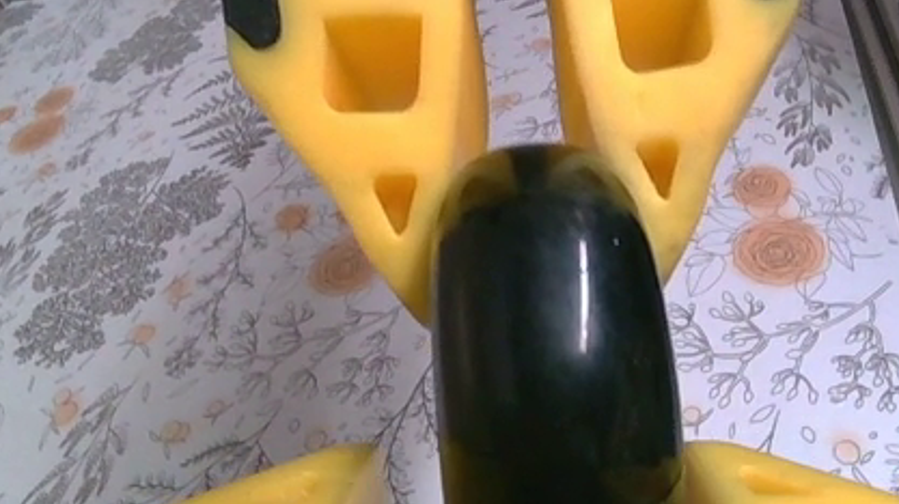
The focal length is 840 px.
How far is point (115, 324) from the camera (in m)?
0.416
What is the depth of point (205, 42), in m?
0.627
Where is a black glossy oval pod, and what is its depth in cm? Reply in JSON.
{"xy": [559, 410], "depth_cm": 6.9}
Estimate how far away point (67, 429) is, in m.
0.372
